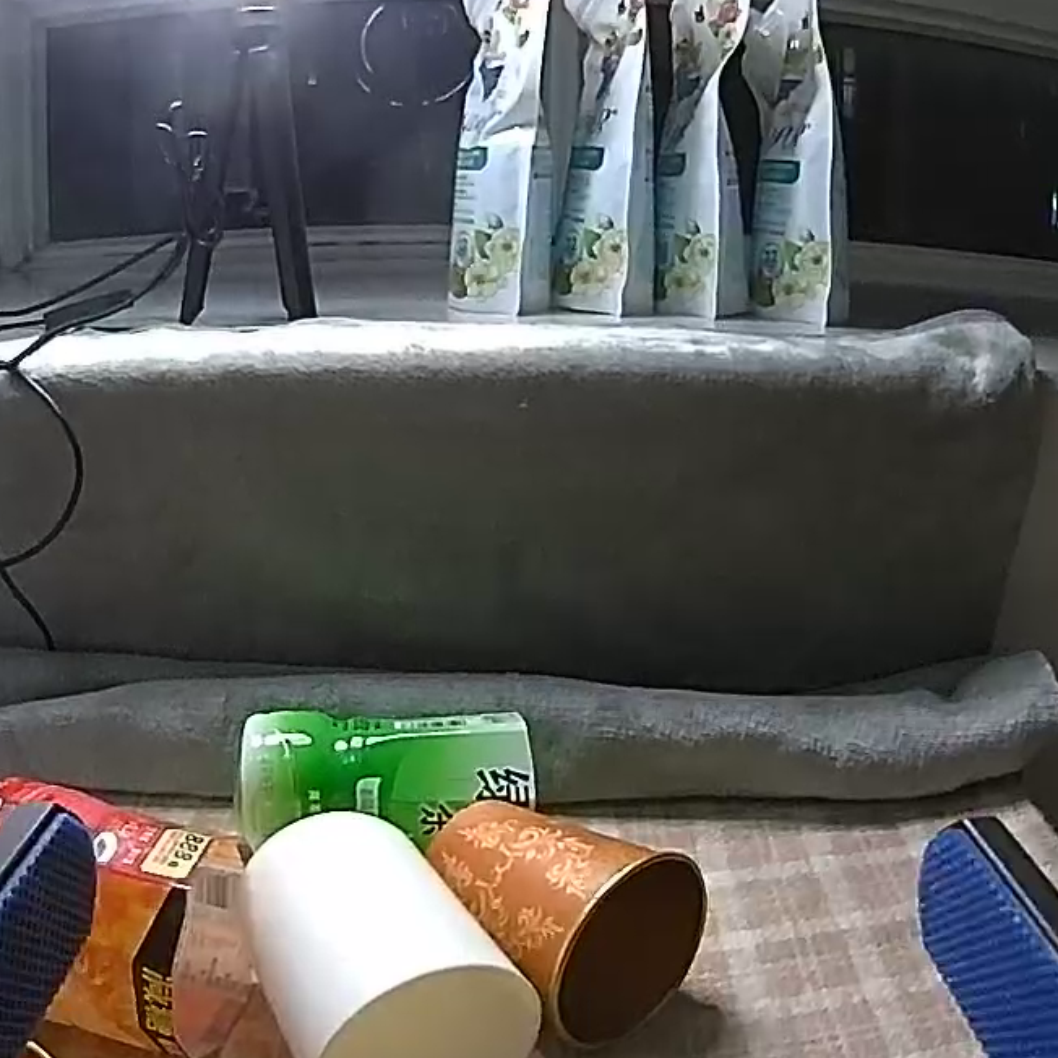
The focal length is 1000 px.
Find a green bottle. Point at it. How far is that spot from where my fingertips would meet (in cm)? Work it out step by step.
Where the fingertips would meet: pixel (506, 810), depth ≈ 12.9 cm
Green bottle: pixel (408, 771), depth ≈ 38.4 cm
Ahead = object depth - fingertip depth = 38.4 - 12.9 = 25.5 cm
Right of the fingertips ≈ -3.6 cm
Down from the fingertips ≈ 5.6 cm
Total distance = √(ahead² + right² + down²) = √(25.5² + (-3.6)² + 5.6²) = 26.4 cm
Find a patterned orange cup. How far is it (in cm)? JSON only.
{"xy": [560, 881], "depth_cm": 30.6}
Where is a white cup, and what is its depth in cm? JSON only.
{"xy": [398, 1006], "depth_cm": 25.3}
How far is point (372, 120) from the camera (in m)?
1.150
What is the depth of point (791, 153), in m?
0.573
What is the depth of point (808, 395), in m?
0.439
